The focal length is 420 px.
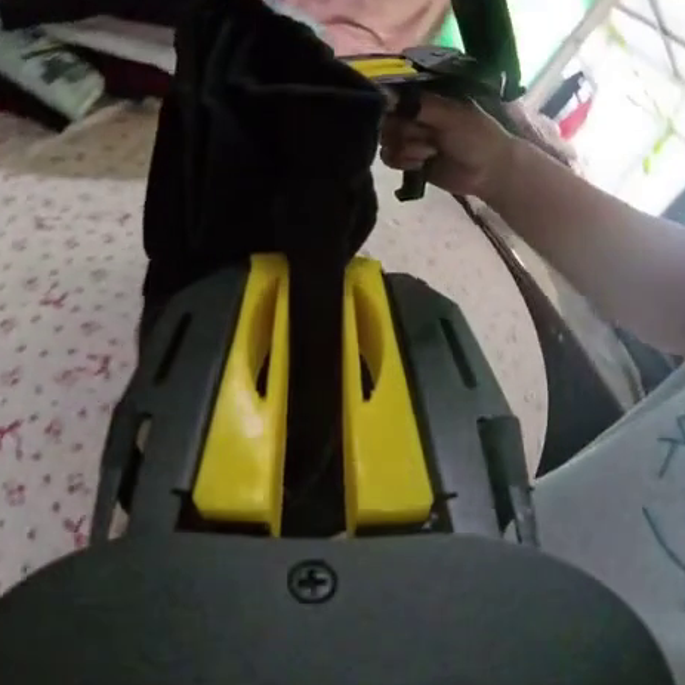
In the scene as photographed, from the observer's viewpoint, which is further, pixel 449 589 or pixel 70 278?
pixel 70 278

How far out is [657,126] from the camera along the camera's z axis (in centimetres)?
315.9

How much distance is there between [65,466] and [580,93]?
5067 millimetres

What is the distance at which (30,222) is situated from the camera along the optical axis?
40.2cm

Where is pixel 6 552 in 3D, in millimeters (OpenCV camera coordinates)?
(-253, 179, 242)

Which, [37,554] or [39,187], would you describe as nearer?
[37,554]

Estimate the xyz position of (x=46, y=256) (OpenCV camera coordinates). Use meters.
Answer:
(-0.338, -0.085, 0.395)

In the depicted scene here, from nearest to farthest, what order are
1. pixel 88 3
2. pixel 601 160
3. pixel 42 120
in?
pixel 88 3 < pixel 42 120 < pixel 601 160

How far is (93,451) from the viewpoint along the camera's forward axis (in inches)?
12.98

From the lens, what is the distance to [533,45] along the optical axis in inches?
71.68

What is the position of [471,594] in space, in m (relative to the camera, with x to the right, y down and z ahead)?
(0.018, 0.036, 0.053)

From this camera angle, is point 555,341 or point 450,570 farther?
point 555,341

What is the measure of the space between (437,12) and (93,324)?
2.458 metres

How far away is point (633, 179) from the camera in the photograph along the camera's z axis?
3515mm

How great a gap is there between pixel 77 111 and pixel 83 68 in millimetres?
98

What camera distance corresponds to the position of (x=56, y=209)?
0.435 metres

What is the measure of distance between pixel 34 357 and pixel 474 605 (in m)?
0.424

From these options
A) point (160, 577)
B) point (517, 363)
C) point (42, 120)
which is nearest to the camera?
point (160, 577)

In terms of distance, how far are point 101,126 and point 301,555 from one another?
75.4cm

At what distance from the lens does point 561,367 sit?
1.000 metres

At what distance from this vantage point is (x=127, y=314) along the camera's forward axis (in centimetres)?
42.3

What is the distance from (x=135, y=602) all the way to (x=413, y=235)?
36.17 inches

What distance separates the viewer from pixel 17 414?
0.302 m
